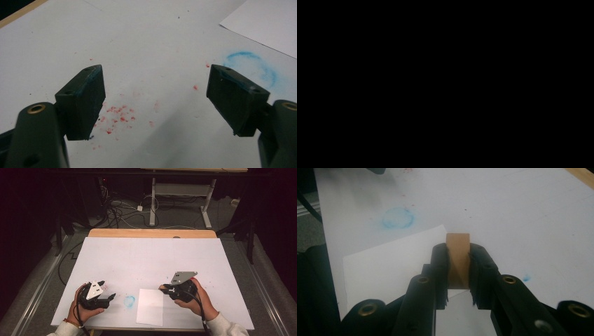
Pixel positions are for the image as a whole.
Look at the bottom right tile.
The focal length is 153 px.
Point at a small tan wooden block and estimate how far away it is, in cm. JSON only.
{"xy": [458, 256], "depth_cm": 10.2}
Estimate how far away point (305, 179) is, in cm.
28.8
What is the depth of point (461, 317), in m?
0.177
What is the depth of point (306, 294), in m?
0.201
